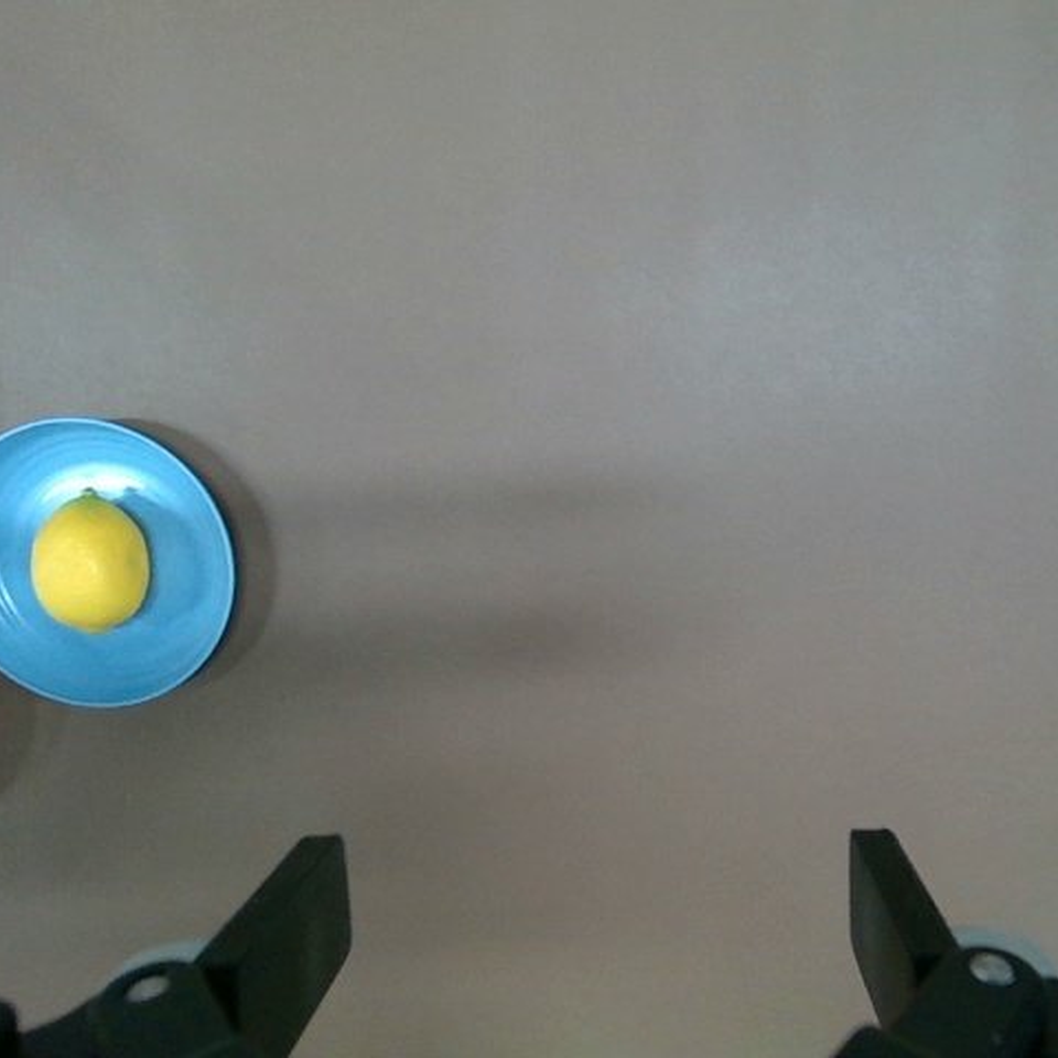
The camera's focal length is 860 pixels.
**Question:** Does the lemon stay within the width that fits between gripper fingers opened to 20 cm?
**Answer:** yes

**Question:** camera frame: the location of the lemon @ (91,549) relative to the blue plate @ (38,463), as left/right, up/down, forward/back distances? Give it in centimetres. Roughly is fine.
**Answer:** right by 6 cm, then down by 6 cm, then back by 3 cm

